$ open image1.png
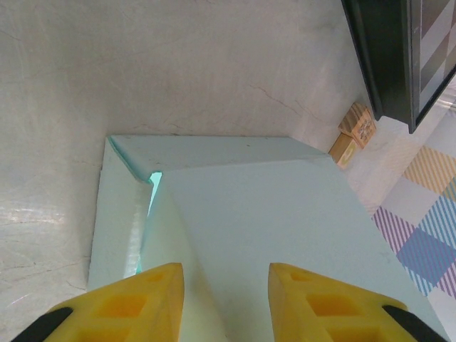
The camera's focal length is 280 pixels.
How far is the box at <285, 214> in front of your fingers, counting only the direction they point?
4.4 centimeters

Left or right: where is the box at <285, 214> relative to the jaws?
Right

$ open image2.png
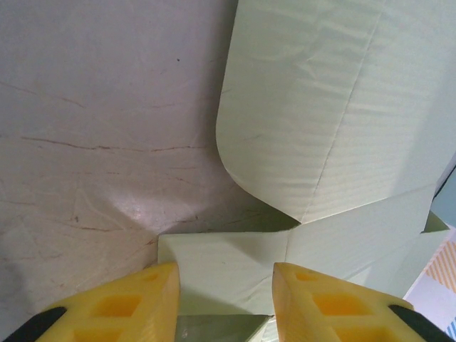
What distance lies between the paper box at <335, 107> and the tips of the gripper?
6.9 centimeters

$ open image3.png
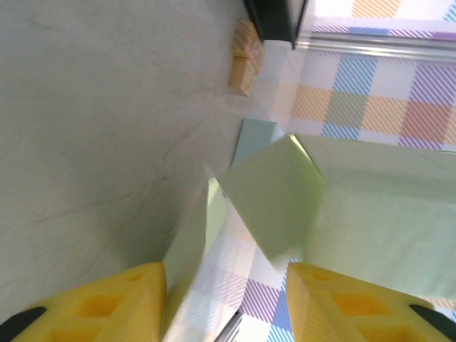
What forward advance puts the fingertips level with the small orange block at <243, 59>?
22.9 centimeters

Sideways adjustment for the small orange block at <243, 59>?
Right: 2.0 centimeters

